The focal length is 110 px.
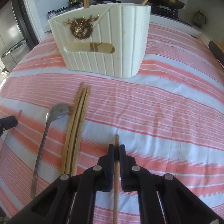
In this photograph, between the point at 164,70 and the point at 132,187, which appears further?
the point at 164,70

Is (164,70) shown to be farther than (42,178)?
Yes

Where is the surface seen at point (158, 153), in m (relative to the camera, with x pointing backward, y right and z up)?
(-0.118, 0.059, -0.052)

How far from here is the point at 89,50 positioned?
0.150m

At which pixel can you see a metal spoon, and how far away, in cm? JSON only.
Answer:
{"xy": [45, 136], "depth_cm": 13.6}

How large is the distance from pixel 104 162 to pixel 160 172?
0.258 ft

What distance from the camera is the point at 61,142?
0.132m

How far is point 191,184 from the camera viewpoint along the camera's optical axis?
0.088 m

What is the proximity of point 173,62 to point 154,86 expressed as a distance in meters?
0.104

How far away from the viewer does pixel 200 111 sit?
13.7 centimetres

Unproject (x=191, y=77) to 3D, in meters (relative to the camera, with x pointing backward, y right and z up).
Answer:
(-0.174, 0.173, 0.080)

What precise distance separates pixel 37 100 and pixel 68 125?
0.104m

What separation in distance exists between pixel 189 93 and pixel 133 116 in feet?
0.395

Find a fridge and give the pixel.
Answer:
[6, 39]

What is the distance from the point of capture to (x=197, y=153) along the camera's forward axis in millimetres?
108

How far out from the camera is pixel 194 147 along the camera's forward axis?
0.371 feet

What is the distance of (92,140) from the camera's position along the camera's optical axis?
13.2 cm

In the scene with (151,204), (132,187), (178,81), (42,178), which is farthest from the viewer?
(178,81)

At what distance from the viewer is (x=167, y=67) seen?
18.6cm
